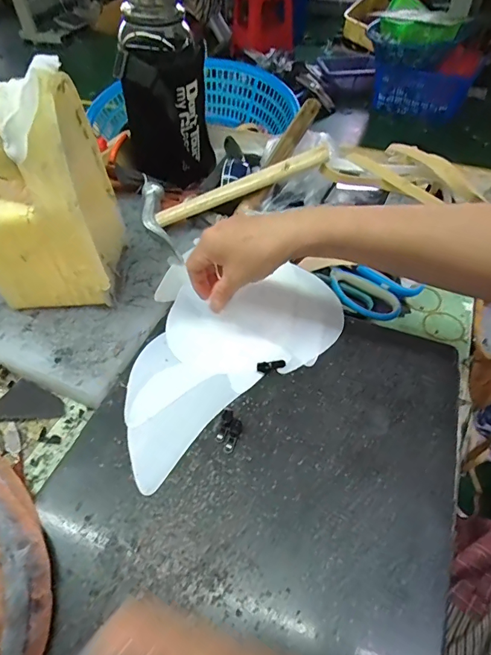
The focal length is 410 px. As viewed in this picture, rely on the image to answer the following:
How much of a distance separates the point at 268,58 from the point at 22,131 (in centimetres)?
256.6

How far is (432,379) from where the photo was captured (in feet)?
1.294

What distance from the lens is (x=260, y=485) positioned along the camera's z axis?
0.332 m

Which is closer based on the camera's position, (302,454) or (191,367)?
(302,454)

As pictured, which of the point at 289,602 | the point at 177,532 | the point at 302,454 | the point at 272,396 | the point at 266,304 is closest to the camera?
the point at 289,602

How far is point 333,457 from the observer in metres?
0.346

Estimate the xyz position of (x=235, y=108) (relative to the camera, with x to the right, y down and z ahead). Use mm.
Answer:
(-28, -616, 1167)

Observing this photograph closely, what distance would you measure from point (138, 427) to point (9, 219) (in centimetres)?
21.2

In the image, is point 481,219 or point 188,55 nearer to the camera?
point 481,219

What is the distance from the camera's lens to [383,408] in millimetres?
376

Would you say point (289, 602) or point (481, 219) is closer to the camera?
point (289, 602)

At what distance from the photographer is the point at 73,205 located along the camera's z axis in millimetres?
349

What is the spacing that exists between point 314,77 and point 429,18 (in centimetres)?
61.0

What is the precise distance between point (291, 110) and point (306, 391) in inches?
35.50

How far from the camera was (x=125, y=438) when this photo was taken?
1.164 feet

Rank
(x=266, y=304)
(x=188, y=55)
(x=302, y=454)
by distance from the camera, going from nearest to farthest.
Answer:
1. (x=302, y=454)
2. (x=266, y=304)
3. (x=188, y=55)

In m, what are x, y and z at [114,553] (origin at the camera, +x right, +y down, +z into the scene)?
(-0.095, 0.163, 0.300)

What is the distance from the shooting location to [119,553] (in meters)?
0.300

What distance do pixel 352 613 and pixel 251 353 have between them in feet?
0.728

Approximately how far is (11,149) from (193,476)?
29.7 centimetres

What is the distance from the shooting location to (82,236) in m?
0.375

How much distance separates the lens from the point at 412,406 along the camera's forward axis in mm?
375

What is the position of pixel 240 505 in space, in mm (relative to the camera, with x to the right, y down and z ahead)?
(-4, 138, 322)
